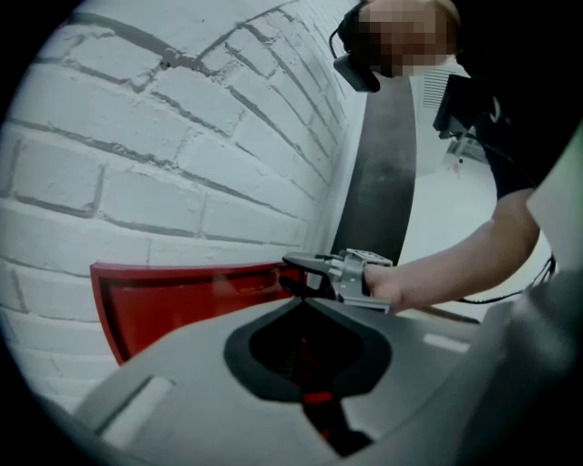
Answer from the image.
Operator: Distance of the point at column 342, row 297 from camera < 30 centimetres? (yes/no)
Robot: Yes
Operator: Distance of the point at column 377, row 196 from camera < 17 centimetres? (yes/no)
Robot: No
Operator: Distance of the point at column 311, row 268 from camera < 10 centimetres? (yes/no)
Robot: No
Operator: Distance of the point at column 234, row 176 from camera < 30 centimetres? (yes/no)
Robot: Yes
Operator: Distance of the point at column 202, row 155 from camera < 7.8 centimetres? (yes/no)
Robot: No
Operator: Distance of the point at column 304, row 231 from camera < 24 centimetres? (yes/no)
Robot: No
